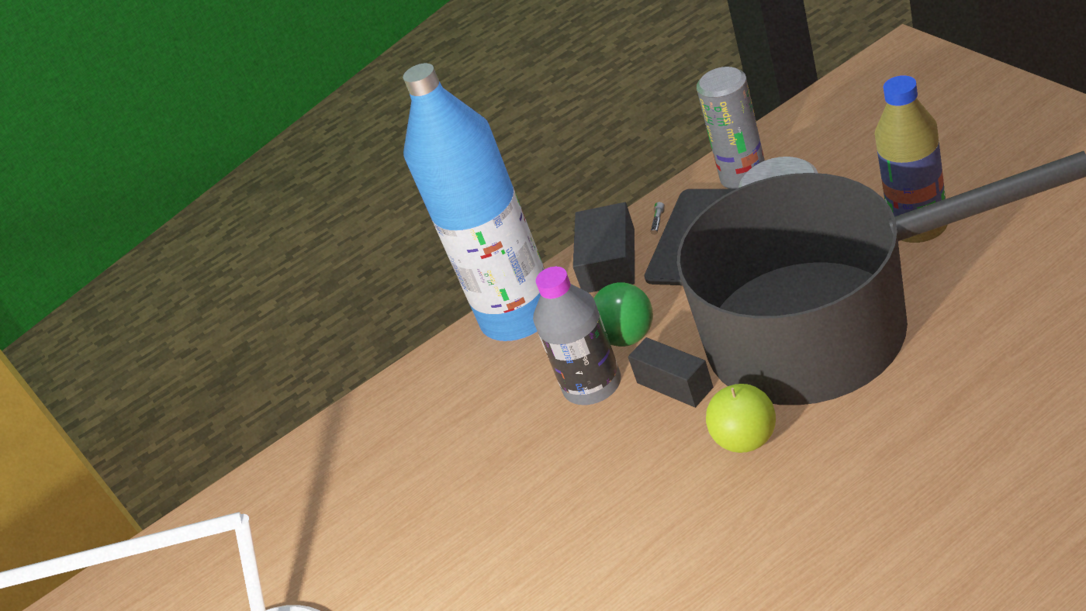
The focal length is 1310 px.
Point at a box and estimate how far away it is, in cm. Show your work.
Location: (671, 371)
Opposite edges: (661, 392), (679, 350)
Size in the image = √((679 − 661)² + (392 − 350)²) = 46 px
True size ≈ 4.5 cm
Depth = focal length × true size ÷ size in the image = 1310 × 4.5 ÷ 46 = 128.2 cm
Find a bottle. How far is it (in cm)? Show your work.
Location: (472, 206)
Opposite edges: (431, 216), (511, 184)
Size in the image = √((511 − 431)² + (216 − 184)²) = 86 px
True size ≈ 8.4 cm
Depth = focal length × true size ÷ size in the image = 1310 × 8.4 ÷ 86 = 128.0 cm
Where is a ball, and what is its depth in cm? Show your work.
Location: (624, 313)
Opposite edges: (616, 283), (637, 342)
Size in the image = √((637 − 616)² + (342 − 283)²) = 63 px
True size ≈ 6.2 cm
Depth = focal length × true size ÷ size in the image = 1310 × 6.2 ÷ 63 = 128.9 cm
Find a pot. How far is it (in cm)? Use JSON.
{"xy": [813, 266], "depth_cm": 132.1}
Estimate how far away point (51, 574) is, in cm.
99.1
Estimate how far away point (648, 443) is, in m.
1.216
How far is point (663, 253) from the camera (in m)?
1.398
